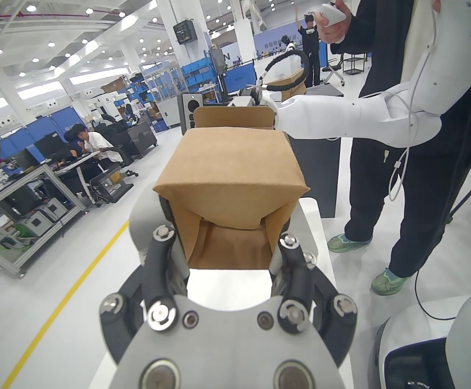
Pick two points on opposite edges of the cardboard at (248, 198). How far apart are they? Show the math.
True size ≈ 7.6 cm
Endpoints: (163, 197), (298, 199)
Apparent size = √((298 - 163)² + (199 - 197)²) = 135 px
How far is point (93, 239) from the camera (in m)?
2.063
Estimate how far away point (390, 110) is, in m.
0.316
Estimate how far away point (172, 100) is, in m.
4.977
